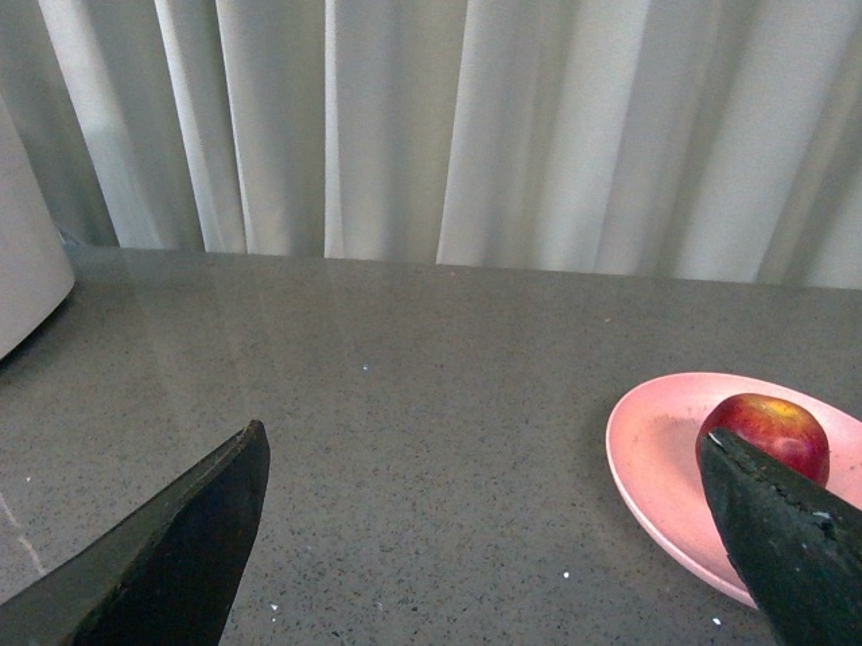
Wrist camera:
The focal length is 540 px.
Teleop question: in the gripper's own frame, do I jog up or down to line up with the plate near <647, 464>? Down.
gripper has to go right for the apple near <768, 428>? Yes.
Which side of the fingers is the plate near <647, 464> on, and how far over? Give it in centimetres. 16 cm to the right.
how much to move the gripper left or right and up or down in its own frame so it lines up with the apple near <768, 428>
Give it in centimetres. 21 cm to the right / 16 cm down.
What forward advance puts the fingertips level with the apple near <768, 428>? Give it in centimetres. Around 19 cm.
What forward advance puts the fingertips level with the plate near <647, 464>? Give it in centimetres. Around 23 cm.
